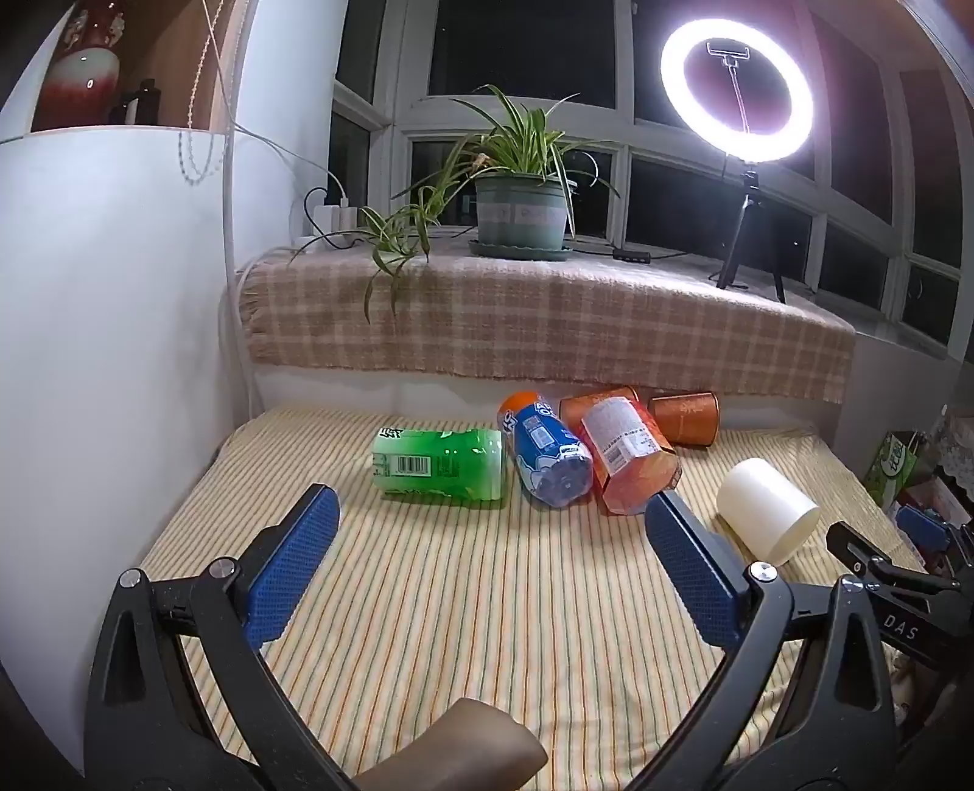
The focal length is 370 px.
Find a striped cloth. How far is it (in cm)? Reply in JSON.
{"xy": [590, 319], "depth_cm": 40.9}
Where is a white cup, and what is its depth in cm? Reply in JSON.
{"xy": [762, 506], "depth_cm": 24.8}
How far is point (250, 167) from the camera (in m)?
0.382
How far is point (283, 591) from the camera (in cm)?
6.8
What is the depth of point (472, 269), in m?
0.397
